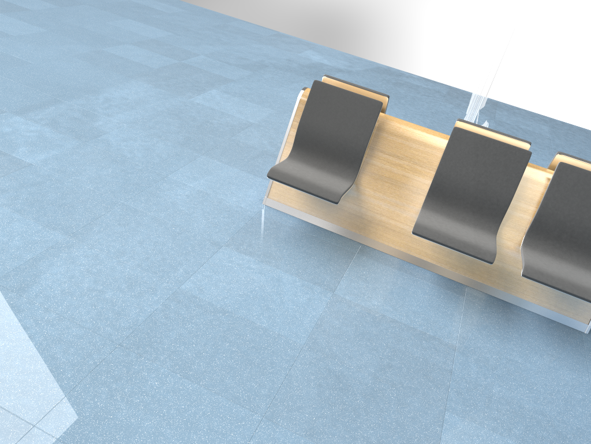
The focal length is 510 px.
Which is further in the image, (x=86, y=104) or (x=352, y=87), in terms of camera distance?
(x=86, y=104)

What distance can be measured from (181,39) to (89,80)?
2282 mm

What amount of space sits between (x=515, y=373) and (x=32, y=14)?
6693 millimetres

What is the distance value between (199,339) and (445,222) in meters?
1.67

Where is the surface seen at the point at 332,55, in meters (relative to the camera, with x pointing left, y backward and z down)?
(-0.58, -7.98, -2.59)

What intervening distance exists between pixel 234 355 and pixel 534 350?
68.8 inches

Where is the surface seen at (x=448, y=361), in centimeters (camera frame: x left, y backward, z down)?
(-81, -271, 74)

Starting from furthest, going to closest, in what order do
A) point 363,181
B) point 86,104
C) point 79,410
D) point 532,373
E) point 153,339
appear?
point 86,104 → point 363,181 → point 532,373 → point 153,339 → point 79,410

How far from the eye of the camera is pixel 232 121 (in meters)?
4.86

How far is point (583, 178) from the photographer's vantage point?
305cm

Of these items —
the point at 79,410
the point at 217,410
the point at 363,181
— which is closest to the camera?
the point at 79,410

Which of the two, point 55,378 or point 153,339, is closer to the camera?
point 55,378

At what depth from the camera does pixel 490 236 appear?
3179 mm

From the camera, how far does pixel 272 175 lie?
324 cm

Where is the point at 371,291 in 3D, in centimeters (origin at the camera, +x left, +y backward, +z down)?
(-46, -309, 42)

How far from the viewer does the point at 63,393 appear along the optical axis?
2070mm

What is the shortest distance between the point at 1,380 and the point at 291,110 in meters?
4.05

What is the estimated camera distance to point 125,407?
208cm

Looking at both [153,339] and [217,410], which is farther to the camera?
[153,339]

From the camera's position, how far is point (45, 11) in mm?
6650

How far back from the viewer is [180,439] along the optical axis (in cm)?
201

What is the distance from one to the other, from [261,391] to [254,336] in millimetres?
335

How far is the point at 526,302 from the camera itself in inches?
129
